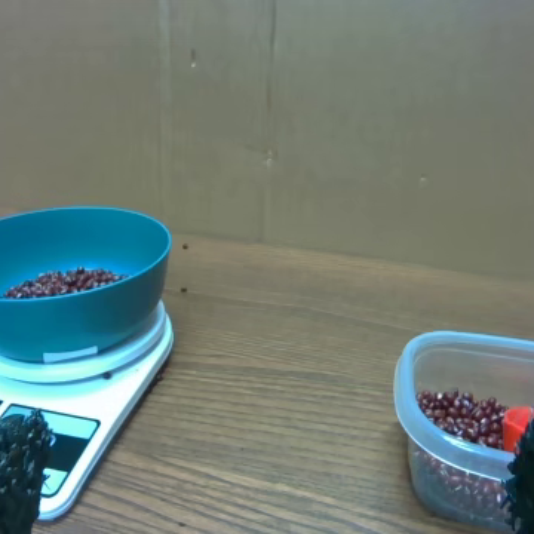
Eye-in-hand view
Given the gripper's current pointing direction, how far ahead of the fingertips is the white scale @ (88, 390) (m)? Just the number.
0.197
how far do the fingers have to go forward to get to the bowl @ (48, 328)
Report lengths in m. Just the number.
0.189
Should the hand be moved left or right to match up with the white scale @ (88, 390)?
left
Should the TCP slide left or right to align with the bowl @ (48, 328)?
left
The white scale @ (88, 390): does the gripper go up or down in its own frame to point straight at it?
down
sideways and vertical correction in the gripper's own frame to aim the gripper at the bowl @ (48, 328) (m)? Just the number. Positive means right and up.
[-0.154, -0.093]
